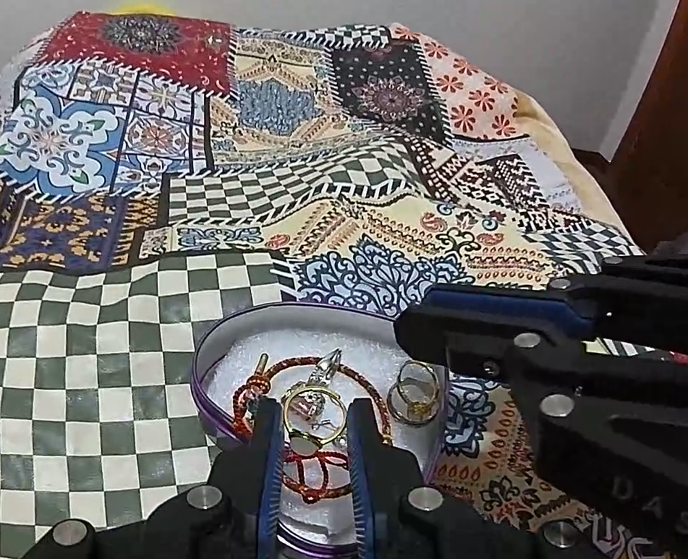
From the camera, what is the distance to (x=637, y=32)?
1.46 m

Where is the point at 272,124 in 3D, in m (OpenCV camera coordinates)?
(-0.079, -0.176, 0.478)

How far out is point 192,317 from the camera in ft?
0.64

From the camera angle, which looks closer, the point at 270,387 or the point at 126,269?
the point at 270,387

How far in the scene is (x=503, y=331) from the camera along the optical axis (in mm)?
113

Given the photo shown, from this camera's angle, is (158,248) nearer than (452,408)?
No

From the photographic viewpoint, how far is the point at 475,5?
1268 mm

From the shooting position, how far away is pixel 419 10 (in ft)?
4.09

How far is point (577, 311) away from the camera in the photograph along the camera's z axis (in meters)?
0.12

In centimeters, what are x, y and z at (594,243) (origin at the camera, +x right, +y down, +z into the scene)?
(21.5, -3.3, 33.7)

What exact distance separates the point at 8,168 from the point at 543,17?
1.74 meters

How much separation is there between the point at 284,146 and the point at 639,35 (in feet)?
6.61

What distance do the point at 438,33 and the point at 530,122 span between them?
3.116 feet

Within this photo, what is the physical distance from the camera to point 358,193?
30.1cm

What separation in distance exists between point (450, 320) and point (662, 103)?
209.6 centimetres

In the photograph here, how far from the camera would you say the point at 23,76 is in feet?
1.10

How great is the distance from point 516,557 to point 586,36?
78.55 inches

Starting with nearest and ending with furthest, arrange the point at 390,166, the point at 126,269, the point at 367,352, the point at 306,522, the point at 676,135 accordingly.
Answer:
the point at 306,522 < the point at 367,352 < the point at 126,269 < the point at 390,166 < the point at 676,135

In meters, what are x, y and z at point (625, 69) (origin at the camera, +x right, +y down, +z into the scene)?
(1.322, -0.992, 1.599)

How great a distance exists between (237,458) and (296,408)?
0.211 feet

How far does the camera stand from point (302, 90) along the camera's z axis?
54.5 centimetres

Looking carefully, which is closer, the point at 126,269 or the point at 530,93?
the point at 126,269

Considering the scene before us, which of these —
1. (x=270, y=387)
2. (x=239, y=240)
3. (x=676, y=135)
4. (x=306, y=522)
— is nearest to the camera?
(x=306, y=522)
